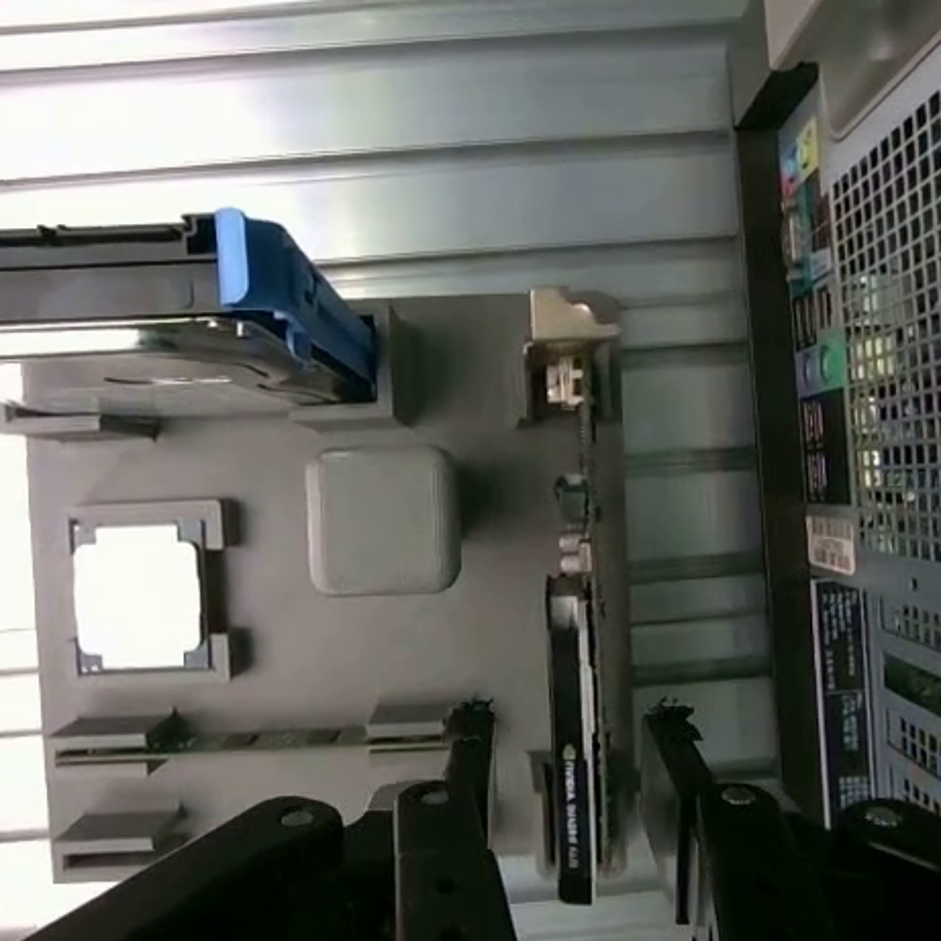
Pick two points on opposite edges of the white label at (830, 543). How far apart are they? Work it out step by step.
True size ≈ 1.8 cm
Edges: (830, 517), (830, 570)
Size in pixels = 570 − 517 = 53 px
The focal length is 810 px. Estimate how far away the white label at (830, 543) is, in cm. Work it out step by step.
Distance from the camera = focal length × true size / size in pixels = 810 × 1.8 / 53 = 27.5 cm
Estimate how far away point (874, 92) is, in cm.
21.7
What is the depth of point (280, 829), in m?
0.095
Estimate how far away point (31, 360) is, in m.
0.151
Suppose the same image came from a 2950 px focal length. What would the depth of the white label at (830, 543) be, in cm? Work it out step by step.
Distance from the camera = focal length × true size / size in pixels = 2950 × 1.8 / 53 = 100.2 cm
